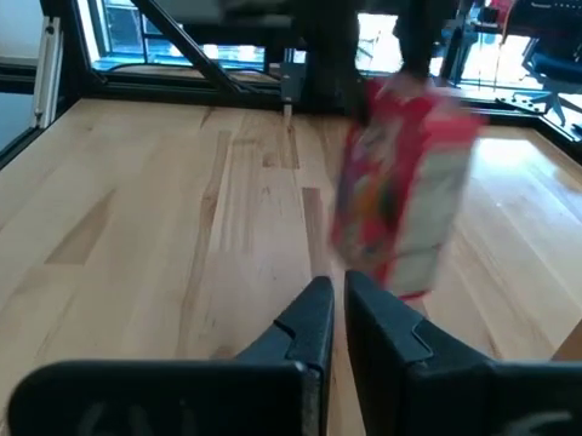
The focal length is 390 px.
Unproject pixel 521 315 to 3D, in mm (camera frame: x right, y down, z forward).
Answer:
(185, 78, 307)

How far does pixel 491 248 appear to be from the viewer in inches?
14.70

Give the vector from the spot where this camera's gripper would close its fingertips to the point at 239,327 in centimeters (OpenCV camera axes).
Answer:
(-5.0, 5.9, 17.0)

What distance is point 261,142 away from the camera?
517mm

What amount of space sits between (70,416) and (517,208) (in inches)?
19.20

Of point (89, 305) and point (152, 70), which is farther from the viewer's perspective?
point (152, 70)

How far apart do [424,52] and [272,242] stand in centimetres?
19.9

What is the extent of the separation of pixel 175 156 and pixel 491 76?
3522 mm

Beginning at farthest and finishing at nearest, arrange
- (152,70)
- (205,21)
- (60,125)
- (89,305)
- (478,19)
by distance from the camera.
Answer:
1. (478,19)
2. (205,21)
3. (152,70)
4. (60,125)
5. (89,305)

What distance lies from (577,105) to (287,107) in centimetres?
374.5

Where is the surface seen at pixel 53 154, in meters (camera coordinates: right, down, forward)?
(-0.268, -0.072, 0.451)

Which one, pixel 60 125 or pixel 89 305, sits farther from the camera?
pixel 60 125

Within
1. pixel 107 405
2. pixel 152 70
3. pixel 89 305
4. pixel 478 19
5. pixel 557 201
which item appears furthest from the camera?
pixel 478 19

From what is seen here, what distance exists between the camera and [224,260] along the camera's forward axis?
1.088 feet

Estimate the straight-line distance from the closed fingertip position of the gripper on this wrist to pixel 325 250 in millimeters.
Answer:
245

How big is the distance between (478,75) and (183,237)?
11.758 feet

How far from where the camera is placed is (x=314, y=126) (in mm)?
572

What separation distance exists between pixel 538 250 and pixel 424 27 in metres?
0.269

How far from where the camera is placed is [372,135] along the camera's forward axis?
0.732ft

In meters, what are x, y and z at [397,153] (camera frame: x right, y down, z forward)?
(0.056, -0.034, 0.205)

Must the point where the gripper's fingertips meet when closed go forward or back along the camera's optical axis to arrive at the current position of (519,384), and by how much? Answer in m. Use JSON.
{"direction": "back", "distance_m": 0.074}

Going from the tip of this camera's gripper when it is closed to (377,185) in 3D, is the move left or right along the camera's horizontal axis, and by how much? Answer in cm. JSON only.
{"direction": "right", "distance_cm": 3.5}

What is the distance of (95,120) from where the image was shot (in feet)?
1.737

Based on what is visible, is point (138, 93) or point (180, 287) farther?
point (138, 93)

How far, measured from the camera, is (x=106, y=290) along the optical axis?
0.297 m

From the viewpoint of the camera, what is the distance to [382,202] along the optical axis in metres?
0.215

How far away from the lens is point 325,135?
552 mm
